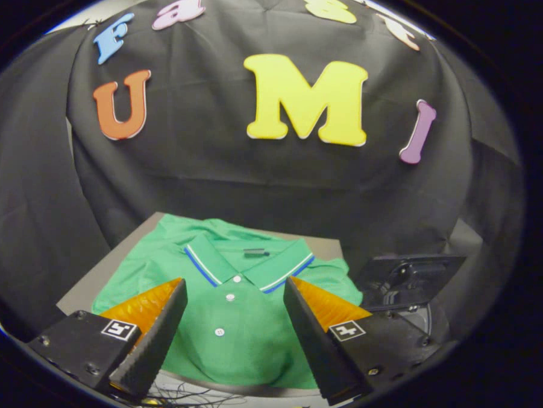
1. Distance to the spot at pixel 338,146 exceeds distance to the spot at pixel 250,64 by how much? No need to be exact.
around 148 mm
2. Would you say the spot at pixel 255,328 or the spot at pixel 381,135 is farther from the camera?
the spot at pixel 381,135
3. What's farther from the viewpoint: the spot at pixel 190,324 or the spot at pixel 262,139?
the spot at pixel 262,139
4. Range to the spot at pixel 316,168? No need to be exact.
around 589 mm
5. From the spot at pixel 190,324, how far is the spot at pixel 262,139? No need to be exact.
around 536 mm
